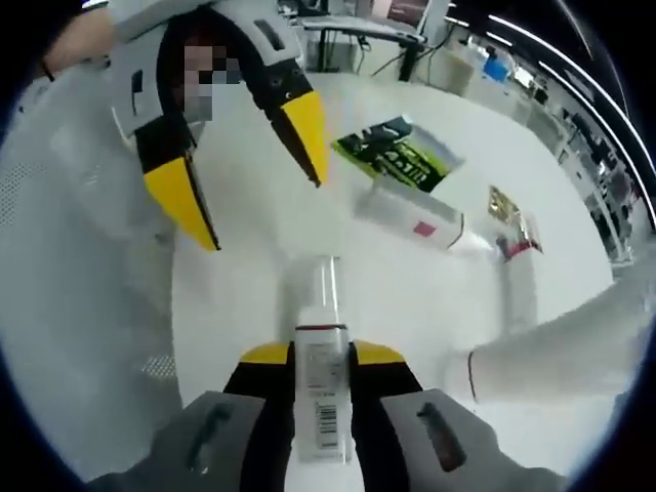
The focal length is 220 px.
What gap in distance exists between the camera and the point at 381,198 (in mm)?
161

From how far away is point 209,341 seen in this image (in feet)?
0.41

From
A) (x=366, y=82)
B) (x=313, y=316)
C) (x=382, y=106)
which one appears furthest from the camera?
(x=366, y=82)

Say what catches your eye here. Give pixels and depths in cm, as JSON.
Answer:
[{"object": "small white bottle", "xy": [320, 308], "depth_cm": 11.3}]

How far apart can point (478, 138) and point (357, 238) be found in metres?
0.36

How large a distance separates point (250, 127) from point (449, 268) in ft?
0.91

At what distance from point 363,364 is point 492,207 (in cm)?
25.4

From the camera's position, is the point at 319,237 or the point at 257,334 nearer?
the point at 257,334

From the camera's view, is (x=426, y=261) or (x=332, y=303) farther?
(x=426, y=261)

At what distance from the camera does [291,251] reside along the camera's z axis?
0.16 meters

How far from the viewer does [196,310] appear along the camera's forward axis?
0.443ft

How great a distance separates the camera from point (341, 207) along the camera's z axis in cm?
18.5

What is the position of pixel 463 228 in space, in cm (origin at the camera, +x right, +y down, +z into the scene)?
(11.4, -1.6, 15.1)

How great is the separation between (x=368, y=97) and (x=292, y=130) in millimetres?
307

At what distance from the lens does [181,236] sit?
0.16m

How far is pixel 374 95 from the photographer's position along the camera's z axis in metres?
0.31

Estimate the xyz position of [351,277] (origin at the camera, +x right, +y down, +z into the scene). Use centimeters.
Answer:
(2.0, 2.1, 15.7)

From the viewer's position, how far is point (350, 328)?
0.457 feet
